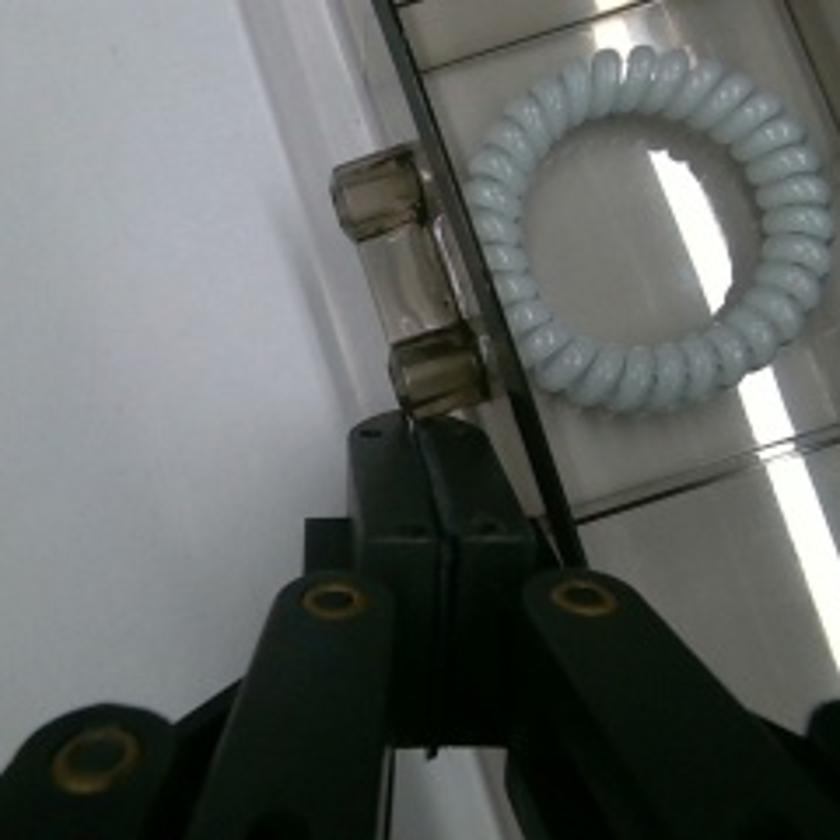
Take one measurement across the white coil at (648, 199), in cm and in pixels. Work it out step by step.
Physical span ≈ 5.3 cm
Endpoints: (595, 56), (718, 387)
Apparent span = √((718 − 595)² + (387 − 56)²) = 353 px
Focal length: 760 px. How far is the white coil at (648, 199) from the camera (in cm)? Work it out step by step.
Depth = focal length × physical span ÷ apparent span = 760 × 5.3 ÷ 353 = 11.4 cm
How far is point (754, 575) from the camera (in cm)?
10.9
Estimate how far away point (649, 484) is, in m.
0.110
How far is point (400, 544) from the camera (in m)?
0.073
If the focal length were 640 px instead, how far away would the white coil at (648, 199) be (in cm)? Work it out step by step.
Depth = focal length × physical span ÷ apparent span = 640 × 5.3 ÷ 353 = 9.6 cm
